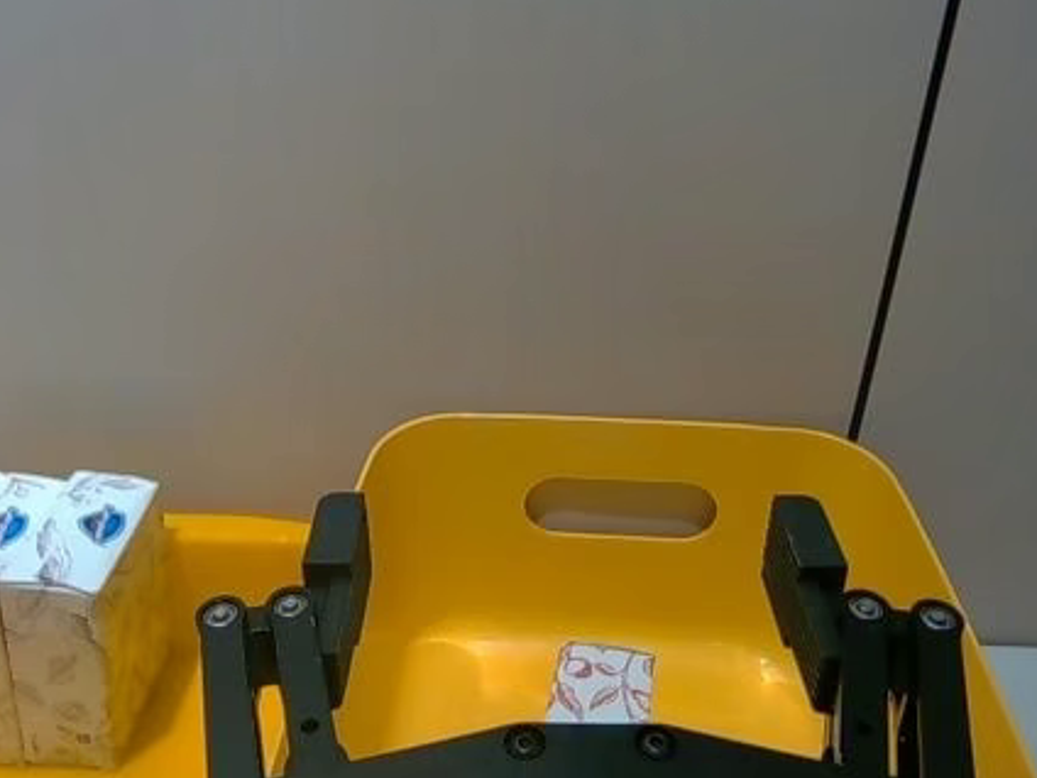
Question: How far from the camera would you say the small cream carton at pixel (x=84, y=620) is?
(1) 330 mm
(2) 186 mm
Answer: 1

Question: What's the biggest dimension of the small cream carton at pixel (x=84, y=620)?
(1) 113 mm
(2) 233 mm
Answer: 1

